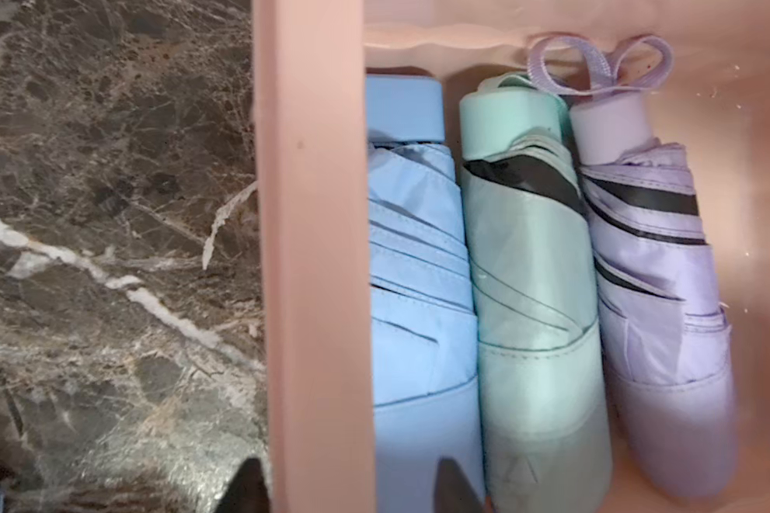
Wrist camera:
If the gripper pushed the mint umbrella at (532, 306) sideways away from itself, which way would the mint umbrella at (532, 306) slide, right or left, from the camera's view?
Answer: Right
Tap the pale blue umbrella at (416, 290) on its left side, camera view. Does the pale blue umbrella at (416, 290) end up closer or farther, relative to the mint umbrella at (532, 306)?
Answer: Closer
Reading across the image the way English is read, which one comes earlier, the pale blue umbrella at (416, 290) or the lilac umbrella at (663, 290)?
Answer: The pale blue umbrella
